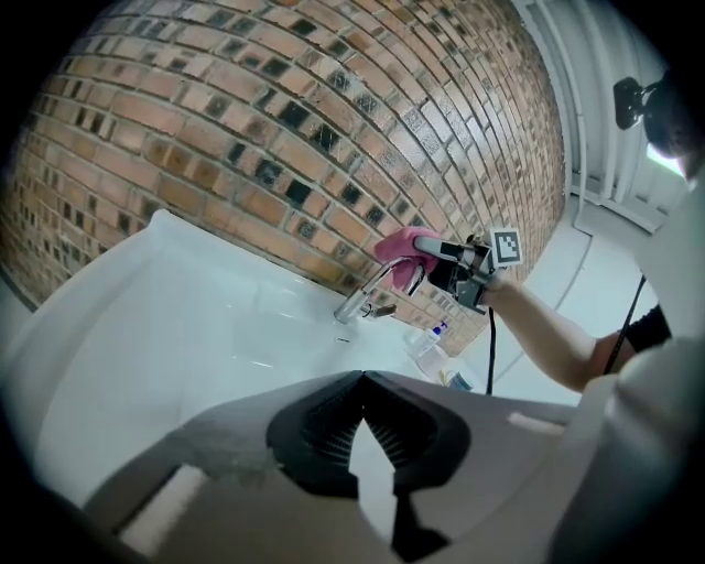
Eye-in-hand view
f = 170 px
I'm trying to tell which is farther from the camera, the spot at (x=342, y=338) or the spot at (x=477, y=288). -> the spot at (x=342, y=338)
I want the depth gap: how far behind the spot at (x=272, y=383) is the spot at (x=284, y=253) in cm? -> 11.4 cm
Depth check: is the spot at (x=463, y=187) in front of the spot at (x=488, y=285) from the camera's point of view? Reply YES or NO. -> NO
Looking at this photo, what's the depth of the spot at (x=415, y=147) in cm? -> 32.7 cm
